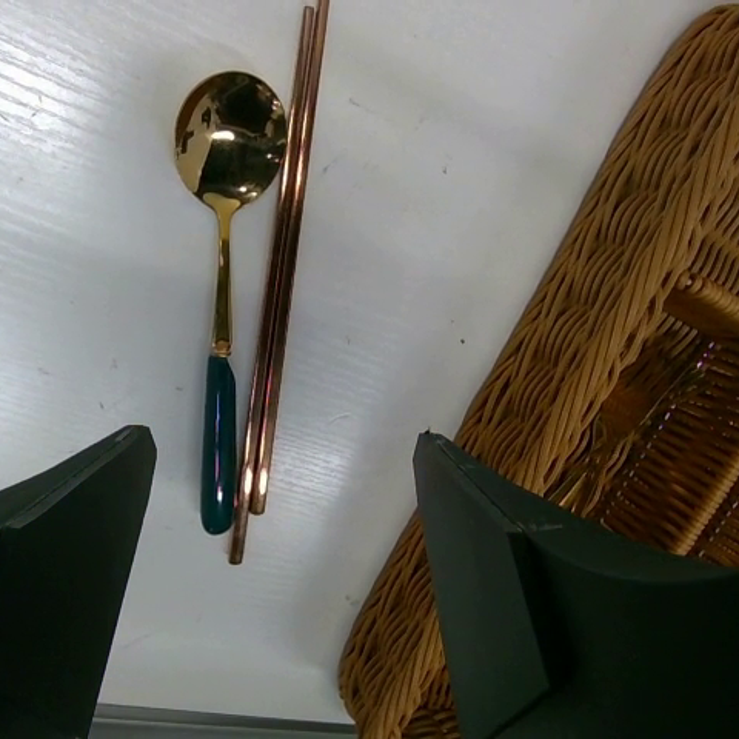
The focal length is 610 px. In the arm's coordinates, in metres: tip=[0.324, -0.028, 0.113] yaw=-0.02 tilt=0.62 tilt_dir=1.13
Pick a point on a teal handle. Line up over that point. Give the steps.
Teal handle: pixel (219, 462)
Spot straight below the gripper: (220, 340)
Error right in the image ≈ -0.003 m
Error up in the image ≈ -0.052 m
Image right, in the arm's axes = (cos(yaw), sin(yaw)) = (cos(-0.02), sin(-0.02)) = (1.000, -0.020)
Image up, in the arm's axes = (-sin(yaw), cos(yaw)) = (0.020, 1.000)
Move = error right × image right + error up × image up = -0.003 × (1.000, -0.020) + (-0.052) × (0.020, 1.000) = (-0.004, -0.052) m
Goal = tip + move = (0.324, -0.028) + (-0.004, -0.052) = (0.320, -0.080) m
Distance to move = √((-0.004)² + (-0.052)²) = 0.052 m
Lined up already (within 0.02 m)? 0.052 ≥ 0.02, so no
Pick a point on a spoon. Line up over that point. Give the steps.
Spoon: pixel (230, 153)
Spot straight below the gripper: (220, 340)
Error right in the image ≈ 0.002 m
Error up in the image ≈ 0.069 m
Image right, in the arm's axes = (cos(yaw), sin(yaw)) = (cos(-0.02), sin(-0.02)) = (1.000, -0.020)
Image up, in the arm's axes = (-sin(yaw), cos(yaw)) = (0.020, 1.000)
Move = error right × image right + error up × image up = 0.002 × (1.000, -0.020) + 0.069 × (0.020, 1.000) = (0.003, 0.069) m
Goal = tip + move = (0.324, -0.028) + (0.003, 0.069) = (0.327, 0.041) m
Distance to move = √(0.003² + 0.069²) = 0.069 m
Lined up already (within 0.02 m)? 0.069 ≥ 0.02, so no
